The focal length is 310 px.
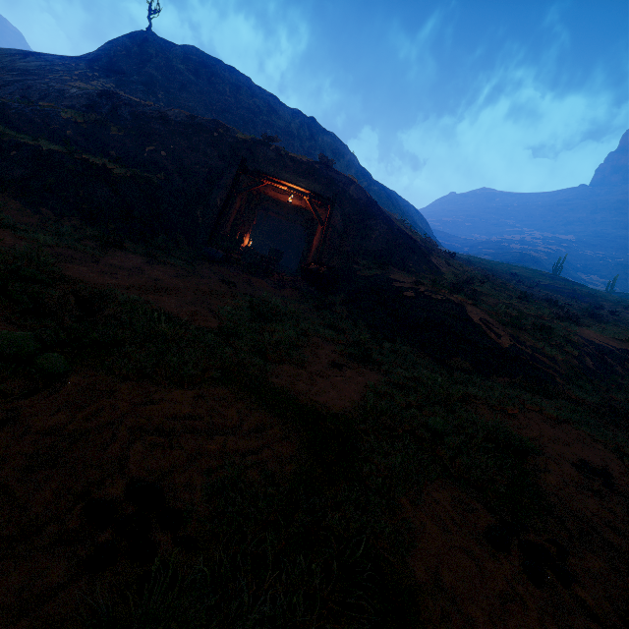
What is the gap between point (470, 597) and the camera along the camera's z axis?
1.84 meters

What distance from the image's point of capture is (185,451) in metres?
2.13

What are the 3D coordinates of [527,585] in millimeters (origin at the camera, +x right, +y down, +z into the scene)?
(1406, 1789, 2078)

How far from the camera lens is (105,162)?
12727 millimetres

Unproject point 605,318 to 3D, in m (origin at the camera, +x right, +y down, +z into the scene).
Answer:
(21.59, 0.33, 23.30)

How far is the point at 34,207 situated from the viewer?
387 inches

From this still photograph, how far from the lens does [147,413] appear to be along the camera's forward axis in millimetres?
2381

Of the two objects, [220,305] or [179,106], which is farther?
[179,106]

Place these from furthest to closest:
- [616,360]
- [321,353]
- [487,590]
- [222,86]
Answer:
[222,86] → [616,360] → [321,353] → [487,590]

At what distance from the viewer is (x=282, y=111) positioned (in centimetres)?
4450

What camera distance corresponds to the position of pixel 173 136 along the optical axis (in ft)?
62.0

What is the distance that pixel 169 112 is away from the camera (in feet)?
66.0

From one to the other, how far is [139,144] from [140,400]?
1946cm

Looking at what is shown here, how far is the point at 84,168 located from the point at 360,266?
12.6 metres

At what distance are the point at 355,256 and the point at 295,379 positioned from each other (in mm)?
14353

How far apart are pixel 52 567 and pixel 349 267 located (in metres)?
16.0

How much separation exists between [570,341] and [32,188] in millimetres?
19987

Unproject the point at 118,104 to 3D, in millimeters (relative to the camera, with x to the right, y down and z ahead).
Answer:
(-12703, -13594, 20375)

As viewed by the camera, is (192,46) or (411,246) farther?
(192,46)

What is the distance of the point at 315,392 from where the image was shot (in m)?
3.92

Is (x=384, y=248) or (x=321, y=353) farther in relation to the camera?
(x=384, y=248)

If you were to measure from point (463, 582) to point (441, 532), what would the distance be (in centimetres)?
37

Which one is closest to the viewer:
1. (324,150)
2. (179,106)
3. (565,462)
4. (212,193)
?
(565,462)
